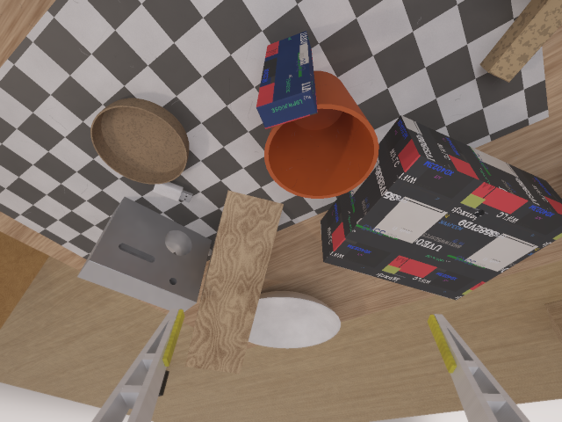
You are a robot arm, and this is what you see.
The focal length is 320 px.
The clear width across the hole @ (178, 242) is 3 cm.
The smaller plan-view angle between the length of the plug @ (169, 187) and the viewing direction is 63 degrees.
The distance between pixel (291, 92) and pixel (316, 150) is 11 cm.
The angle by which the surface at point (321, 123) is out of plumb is 89 degrees.
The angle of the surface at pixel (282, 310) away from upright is 90 degrees.
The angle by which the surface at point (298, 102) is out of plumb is 90 degrees.
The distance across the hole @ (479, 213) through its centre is 1 cm.
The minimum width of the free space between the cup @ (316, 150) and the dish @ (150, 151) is 9 cm.
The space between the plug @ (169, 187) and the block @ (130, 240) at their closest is 4 cm.
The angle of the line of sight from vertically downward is 45 degrees.
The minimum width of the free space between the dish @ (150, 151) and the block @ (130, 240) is 5 cm.
